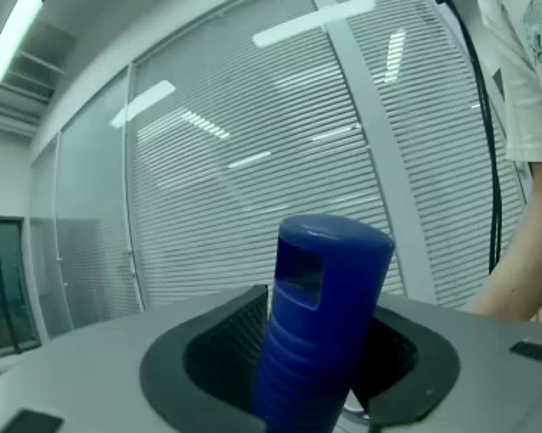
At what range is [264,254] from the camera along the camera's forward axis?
0.900 m

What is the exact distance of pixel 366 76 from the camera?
2.313ft

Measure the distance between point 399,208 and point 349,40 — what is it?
0.761m

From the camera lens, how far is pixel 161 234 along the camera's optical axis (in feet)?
3.682

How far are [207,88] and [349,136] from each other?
2.590 feet

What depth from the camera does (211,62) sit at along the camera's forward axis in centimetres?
99.9

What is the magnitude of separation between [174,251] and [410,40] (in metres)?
1.499

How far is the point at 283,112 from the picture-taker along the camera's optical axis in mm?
850

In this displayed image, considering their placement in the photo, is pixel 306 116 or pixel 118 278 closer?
pixel 306 116

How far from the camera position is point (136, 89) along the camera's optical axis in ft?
4.099

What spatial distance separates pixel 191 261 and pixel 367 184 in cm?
86.9

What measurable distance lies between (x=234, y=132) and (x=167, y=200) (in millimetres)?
511

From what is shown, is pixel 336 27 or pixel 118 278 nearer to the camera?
pixel 336 27

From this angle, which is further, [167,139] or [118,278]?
[118,278]

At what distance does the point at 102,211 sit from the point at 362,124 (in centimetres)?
167.8

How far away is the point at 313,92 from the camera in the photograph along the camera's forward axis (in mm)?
796

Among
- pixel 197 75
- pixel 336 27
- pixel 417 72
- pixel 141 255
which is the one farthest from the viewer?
pixel 141 255

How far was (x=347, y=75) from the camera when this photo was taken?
73.3 cm

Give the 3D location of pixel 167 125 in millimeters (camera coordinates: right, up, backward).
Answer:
(-604, 496, -1109)

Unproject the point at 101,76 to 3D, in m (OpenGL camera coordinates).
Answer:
(-1.586, 1.173, -1.451)

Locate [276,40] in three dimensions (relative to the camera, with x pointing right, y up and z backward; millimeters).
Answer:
(6, 860, -852)

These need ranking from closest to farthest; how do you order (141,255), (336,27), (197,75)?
(336,27)
(197,75)
(141,255)

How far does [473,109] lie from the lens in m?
0.553
